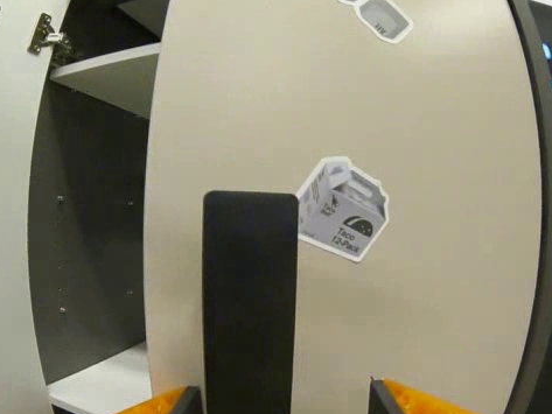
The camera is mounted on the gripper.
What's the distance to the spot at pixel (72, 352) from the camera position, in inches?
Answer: 17
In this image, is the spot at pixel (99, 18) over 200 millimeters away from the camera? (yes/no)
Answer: Yes.
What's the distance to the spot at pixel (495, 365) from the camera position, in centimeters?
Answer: 21
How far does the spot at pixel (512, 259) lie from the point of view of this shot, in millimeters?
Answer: 216
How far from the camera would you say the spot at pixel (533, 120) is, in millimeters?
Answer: 218
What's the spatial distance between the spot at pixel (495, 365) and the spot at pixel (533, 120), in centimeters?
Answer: 20
